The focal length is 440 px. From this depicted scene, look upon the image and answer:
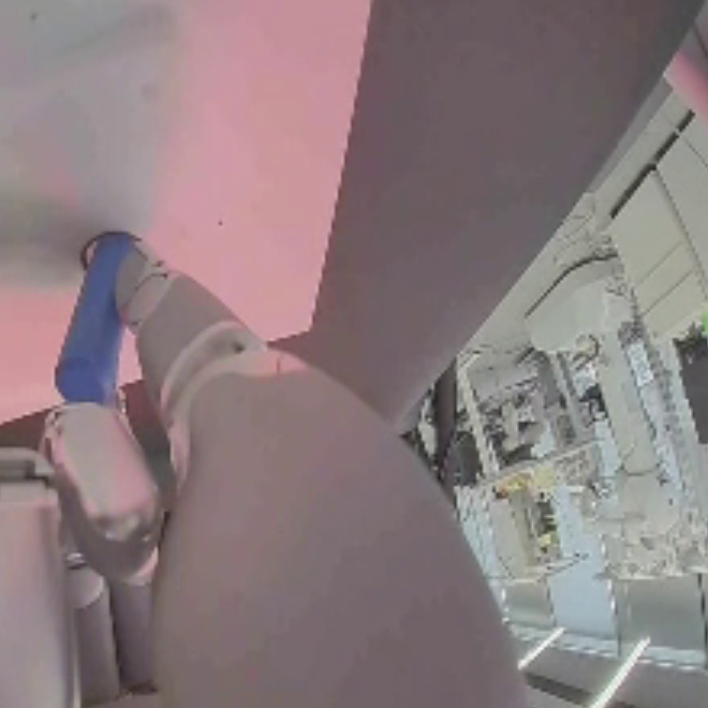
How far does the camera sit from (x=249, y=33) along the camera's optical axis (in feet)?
0.315

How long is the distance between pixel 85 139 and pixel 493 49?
12.6 centimetres

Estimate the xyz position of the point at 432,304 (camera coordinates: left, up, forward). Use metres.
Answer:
(-0.050, 0.025, 0.281)

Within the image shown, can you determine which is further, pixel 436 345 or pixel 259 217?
pixel 436 345

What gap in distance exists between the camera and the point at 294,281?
0.196m

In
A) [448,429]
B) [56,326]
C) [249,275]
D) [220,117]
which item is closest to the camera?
[220,117]

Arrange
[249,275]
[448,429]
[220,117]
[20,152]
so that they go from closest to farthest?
1. [20,152]
2. [220,117]
3. [249,275]
4. [448,429]

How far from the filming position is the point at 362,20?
0.108 m

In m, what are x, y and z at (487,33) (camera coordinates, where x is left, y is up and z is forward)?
(-0.047, 0.079, 0.128)

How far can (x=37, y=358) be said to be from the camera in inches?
5.94

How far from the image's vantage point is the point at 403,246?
8.33 inches

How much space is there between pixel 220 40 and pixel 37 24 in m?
0.042

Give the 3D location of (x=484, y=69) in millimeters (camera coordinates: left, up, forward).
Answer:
(-48, 75, 140)

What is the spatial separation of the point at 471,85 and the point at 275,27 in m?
0.074

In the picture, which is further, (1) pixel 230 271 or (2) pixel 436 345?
(2) pixel 436 345

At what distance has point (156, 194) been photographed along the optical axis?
0.389 ft

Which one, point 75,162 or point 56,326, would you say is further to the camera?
point 56,326

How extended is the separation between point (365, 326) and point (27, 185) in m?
0.202

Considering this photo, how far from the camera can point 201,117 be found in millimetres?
107

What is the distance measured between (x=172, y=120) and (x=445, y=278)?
0.606ft

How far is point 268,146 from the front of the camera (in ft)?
0.417

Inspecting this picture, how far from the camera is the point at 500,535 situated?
332.6 centimetres

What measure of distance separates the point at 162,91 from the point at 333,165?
6.5 centimetres
